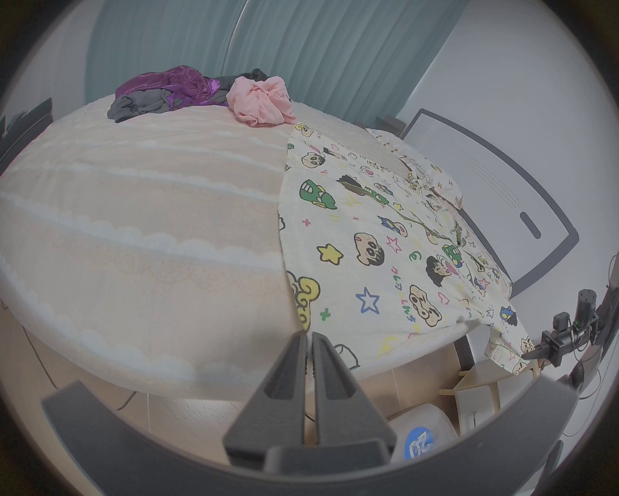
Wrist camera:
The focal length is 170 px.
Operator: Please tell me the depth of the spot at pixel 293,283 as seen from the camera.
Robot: Depth: 11.2 centimeters.
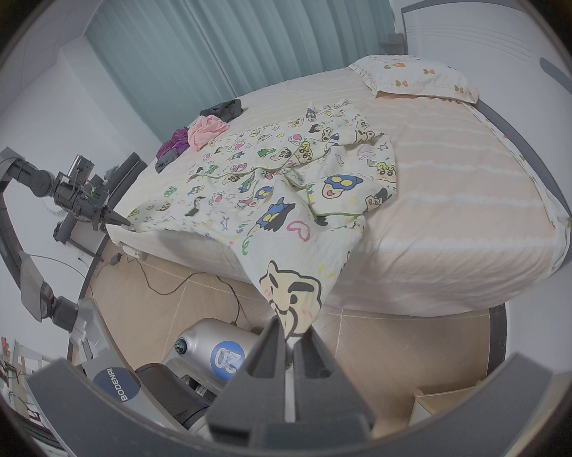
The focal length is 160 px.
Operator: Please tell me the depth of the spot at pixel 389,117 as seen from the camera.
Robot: Depth: 33.1 centimeters.
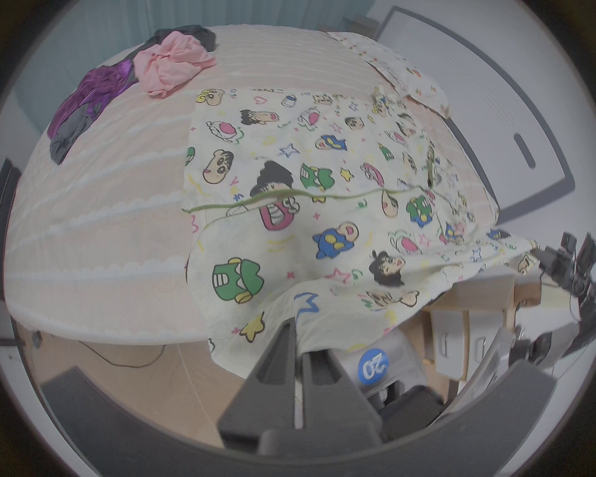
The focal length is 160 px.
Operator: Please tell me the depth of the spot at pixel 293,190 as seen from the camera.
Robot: Depth: 17.9 centimeters.
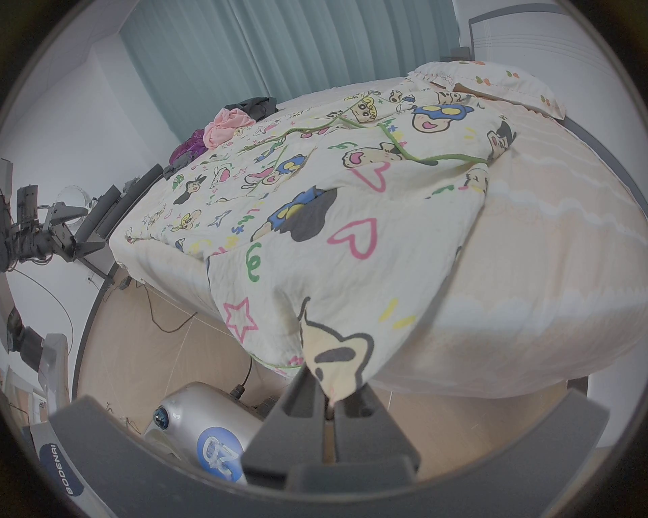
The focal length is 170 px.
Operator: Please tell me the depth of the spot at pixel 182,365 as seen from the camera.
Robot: Depth: 52.1 centimeters.
